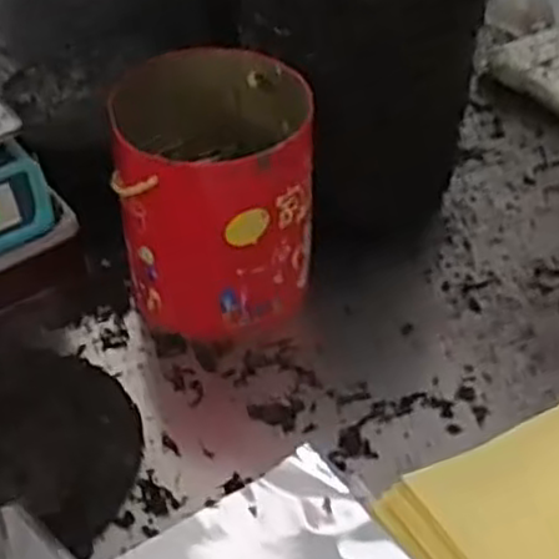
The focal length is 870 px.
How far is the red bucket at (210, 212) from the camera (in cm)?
72.8
